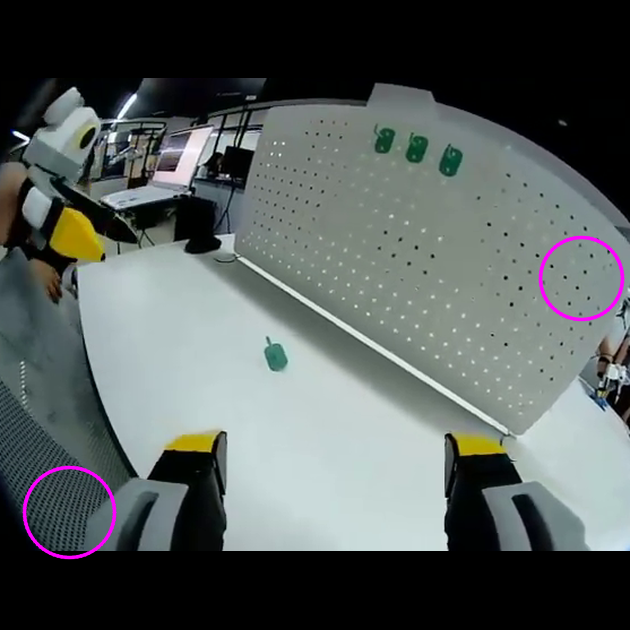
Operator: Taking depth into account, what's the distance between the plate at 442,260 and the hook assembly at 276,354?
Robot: Approx. 253 millimeters.
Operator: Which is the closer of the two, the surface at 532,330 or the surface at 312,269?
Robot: The surface at 532,330.
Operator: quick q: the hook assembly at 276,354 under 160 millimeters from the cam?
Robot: Nope.
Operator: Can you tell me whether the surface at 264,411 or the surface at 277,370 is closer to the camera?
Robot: The surface at 264,411.
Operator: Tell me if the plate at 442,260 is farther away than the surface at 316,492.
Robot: Yep.
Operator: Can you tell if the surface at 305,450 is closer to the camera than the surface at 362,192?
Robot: Yep.
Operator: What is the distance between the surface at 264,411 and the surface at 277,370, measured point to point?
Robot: Approx. 65 millimeters.
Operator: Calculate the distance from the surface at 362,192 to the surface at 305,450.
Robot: Approx. 348 millimeters.
